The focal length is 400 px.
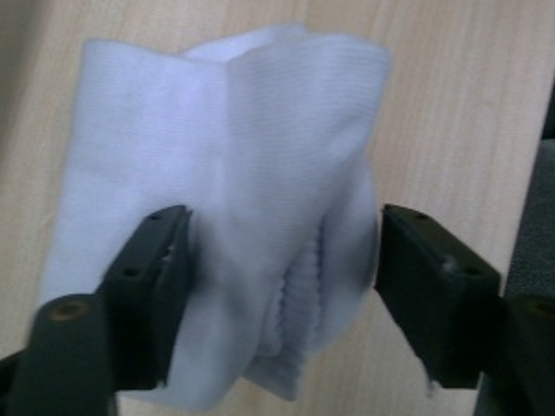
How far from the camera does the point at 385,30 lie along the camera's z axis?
13.2 centimetres

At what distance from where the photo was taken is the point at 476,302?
0.070m

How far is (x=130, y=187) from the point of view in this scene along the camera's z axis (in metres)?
0.101

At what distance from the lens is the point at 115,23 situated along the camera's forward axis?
0.124 m

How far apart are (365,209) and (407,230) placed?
0.045ft

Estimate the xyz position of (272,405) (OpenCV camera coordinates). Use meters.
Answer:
(-0.002, 0.063, 0.127)

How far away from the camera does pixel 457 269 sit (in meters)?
0.072

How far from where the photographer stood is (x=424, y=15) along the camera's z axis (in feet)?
0.438

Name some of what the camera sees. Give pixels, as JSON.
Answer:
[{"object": "cloth", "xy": [261, 156]}]

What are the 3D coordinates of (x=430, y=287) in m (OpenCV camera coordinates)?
(0.028, 0.015, 0.076)

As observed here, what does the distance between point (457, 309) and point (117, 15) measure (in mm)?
125

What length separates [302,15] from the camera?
0.425ft

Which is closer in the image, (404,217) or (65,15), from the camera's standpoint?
(404,217)

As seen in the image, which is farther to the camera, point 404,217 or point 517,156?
point 517,156

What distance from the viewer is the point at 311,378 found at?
0.128 meters

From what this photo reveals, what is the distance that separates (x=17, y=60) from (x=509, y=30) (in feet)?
0.522

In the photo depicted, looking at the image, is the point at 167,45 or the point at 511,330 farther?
the point at 167,45
